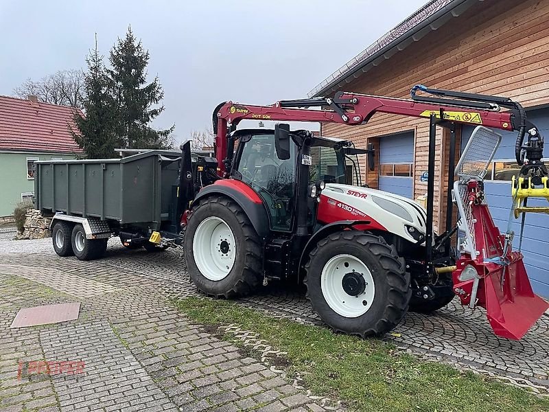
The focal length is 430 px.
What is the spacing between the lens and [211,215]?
5.81m

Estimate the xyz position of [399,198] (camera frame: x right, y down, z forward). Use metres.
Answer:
(1.48, -0.09, 5.15)

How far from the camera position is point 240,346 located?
425 cm

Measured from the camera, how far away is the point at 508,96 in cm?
648

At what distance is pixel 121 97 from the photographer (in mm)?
21109

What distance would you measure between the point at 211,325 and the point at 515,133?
5.36 metres

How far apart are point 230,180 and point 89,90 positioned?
16.7 metres

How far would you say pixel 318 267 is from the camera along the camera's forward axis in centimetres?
464

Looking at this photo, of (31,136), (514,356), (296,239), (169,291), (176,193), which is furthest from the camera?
(31,136)

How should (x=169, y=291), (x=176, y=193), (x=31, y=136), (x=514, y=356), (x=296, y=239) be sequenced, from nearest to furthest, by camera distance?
1. (x=514, y=356)
2. (x=296, y=239)
3. (x=169, y=291)
4. (x=176, y=193)
5. (x=31, y=136)

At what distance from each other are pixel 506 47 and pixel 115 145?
17.5 metres

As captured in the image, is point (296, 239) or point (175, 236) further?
point (175, 236)

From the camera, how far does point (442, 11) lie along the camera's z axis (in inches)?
274

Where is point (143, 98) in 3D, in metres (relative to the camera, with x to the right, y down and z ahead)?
(-6.53, -5.34, 21.53)

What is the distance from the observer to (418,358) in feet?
13.1

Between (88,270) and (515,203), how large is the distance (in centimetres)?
677

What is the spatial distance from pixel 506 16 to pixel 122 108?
1806cm

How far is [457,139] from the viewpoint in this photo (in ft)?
26.1

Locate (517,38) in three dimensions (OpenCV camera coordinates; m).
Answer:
(3.52, -2.44, 6.29)

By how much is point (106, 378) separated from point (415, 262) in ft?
10.5

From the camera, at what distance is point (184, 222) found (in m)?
7.21

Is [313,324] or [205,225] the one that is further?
[205,225]

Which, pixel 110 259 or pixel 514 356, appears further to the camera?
pixel 110 259
